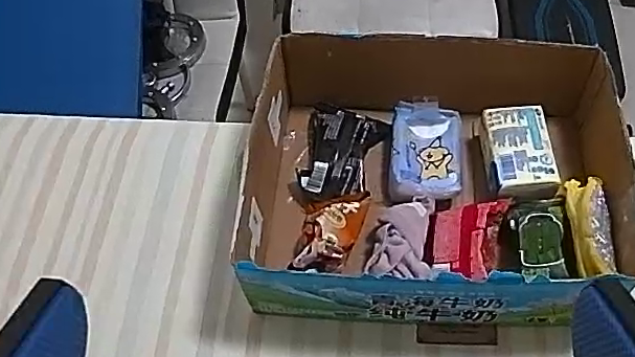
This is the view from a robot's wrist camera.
Is the blue tissue pack at (x=429, y=162) too broad to fit between fingers with a 11 cm opening? Return JSON.
Answer: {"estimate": false}
To get the pinkish cloth at (x=398, y=241) onto the blue tissue pack at (x=429, y=162), is the required image direction down or up? Return JSON.
Answer: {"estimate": "up"}
Where the pinkish cloth at (x=398, y=241) currently is, that's where the black packet at (x=337, y=147) should go; what's the move in the camera's left/right, up/down and forward/back directions? Answer in cm. Use signs: + is left and up and forward. Return JSON.
Answer: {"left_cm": -5.7, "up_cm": -8.4, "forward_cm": -8.2}
